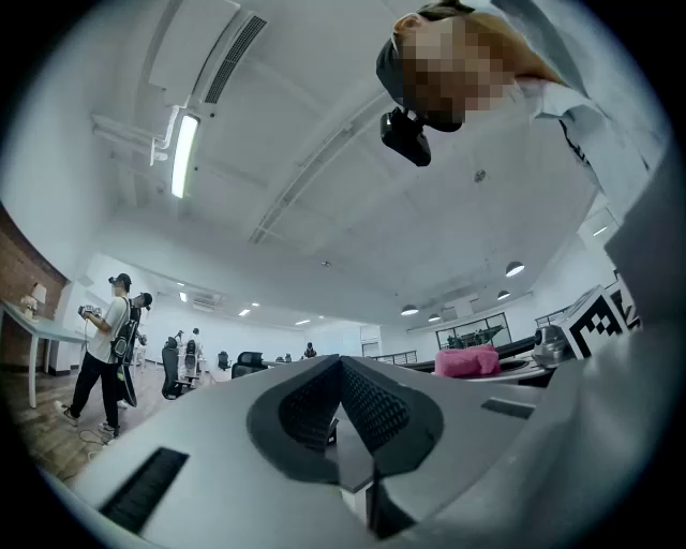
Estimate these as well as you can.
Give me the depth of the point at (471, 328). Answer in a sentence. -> Looking through the camera, the point at (471, 328) is about 17.4 feet away.
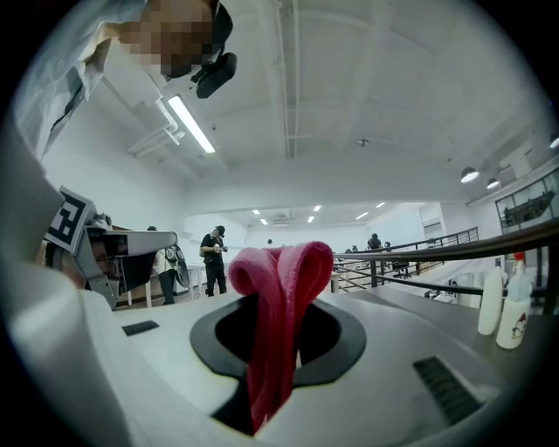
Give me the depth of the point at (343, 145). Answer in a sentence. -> Looking through the camera, the point at (343, 145) is about 9.0 feet away.
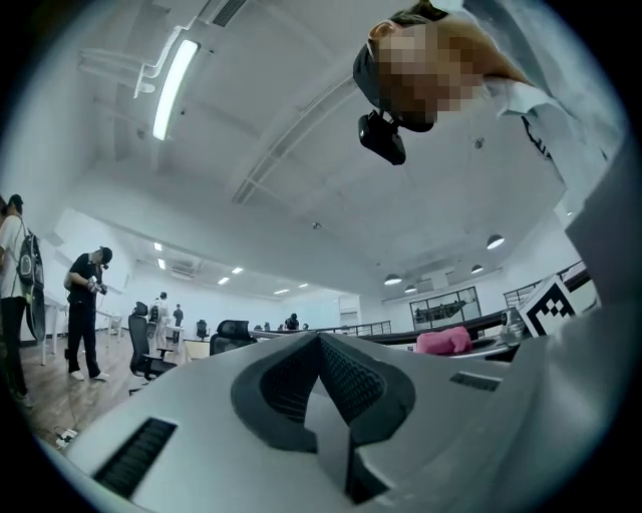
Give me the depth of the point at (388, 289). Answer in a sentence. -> Looking through the camera, the point at (388, 289) is about 21.0 feet away.
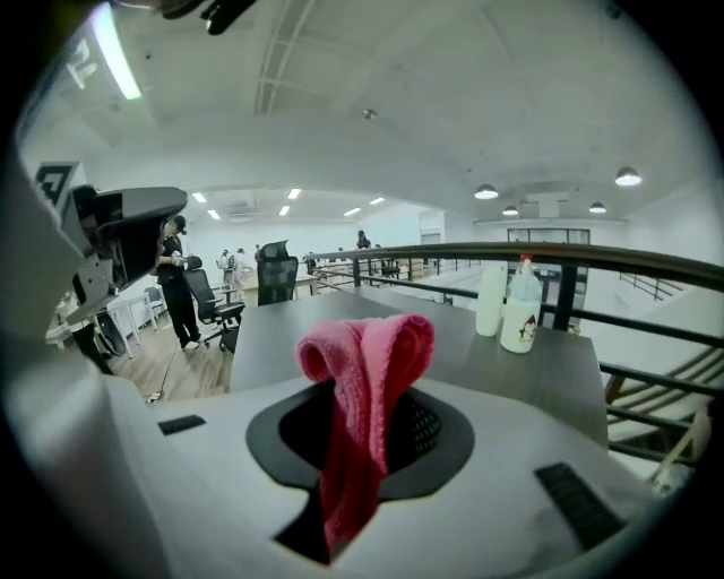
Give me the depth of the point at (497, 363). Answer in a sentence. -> Looking through the camera, the point at (497, 363) is about 1.0 feet away.
